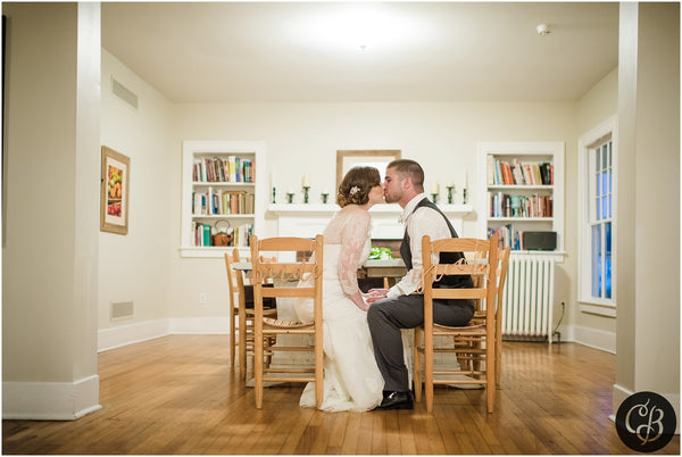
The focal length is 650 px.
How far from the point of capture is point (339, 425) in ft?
9.91

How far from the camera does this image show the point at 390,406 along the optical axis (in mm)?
3416

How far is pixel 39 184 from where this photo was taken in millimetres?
3168

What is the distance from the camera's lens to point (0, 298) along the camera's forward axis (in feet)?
9.59

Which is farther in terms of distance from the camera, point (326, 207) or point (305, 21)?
point (326, 207)

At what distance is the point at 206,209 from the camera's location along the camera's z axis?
317 inches

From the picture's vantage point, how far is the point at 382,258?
4656 mm

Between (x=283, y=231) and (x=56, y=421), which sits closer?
(x=56, y=421)

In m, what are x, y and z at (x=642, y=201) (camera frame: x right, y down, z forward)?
(1.40, -0.12, 3.02)

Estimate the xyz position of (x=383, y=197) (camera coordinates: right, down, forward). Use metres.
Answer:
(0.26, -0.19, 3.92)

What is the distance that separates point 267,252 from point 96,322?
3.98m

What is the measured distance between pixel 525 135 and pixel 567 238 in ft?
4.33

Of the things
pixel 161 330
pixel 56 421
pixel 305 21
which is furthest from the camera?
pixel 161 330

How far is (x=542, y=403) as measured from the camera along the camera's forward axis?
11.9ft

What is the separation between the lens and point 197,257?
26.2 ft

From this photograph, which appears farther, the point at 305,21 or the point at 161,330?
the point at 161,330

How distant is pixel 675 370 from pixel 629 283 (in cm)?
43

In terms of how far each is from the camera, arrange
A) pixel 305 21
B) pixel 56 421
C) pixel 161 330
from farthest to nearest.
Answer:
pixel 161 330 > pixel 305 21 > pixel 56 421

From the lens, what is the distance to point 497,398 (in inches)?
149

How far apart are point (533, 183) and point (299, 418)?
17.9 feet

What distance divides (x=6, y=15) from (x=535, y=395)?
356cm

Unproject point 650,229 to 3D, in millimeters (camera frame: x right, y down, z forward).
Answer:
(1434, 3, 3008)

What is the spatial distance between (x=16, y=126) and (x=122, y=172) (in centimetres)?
347
